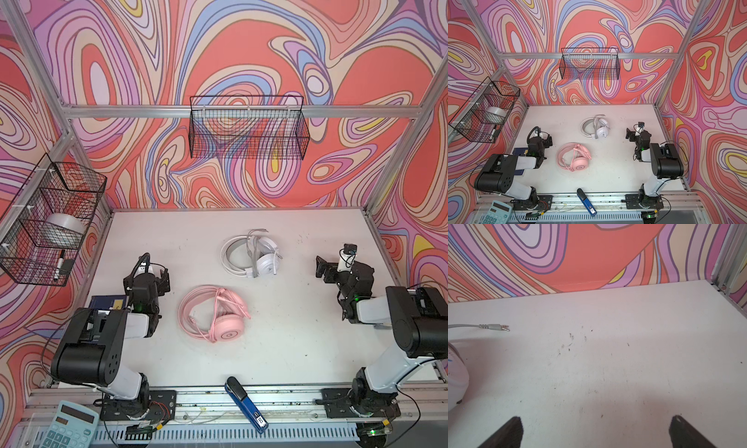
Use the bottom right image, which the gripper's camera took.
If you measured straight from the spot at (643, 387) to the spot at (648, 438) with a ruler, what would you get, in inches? 2.1 inches.
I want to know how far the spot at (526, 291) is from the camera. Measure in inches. 17.3 inches.
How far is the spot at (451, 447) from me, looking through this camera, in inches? 6.8 inches.
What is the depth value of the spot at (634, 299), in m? 0.342 meters.
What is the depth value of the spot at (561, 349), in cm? 26.0 centimeters.
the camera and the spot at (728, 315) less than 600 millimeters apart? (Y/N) Y.
